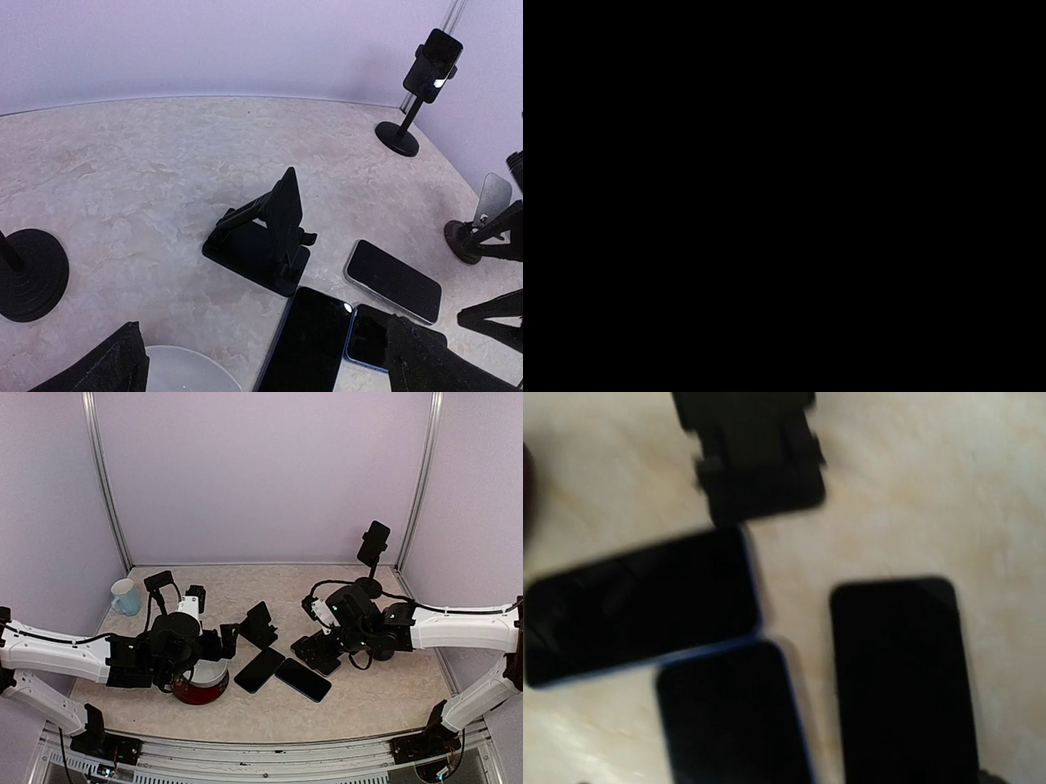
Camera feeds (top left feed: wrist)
hand lined up w/ the empty black folding phone stand at pixel (270, 233) to within 1 inch? Yes or no?
no
At what distance from the camera does the empty black folding phone stand at pixel (270, 233) appear? Roughly is fine.
10 inches
